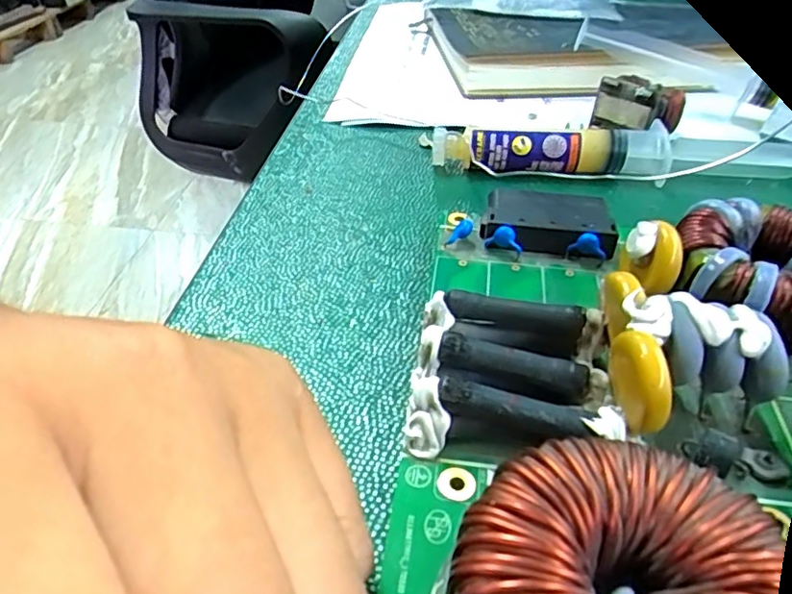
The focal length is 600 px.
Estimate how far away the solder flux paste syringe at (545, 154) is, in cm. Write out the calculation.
Edge pixels: (432, 155), (671, 149)
Actual size ≈ 9.6 cm
Apparent size = √((671 − 432)² + (155 − 149)²) = 239 px
Distance from the camera = focal length × actual size ÷ apparent size = 600 × 9.6 ÷ 239 = 24.1 cm
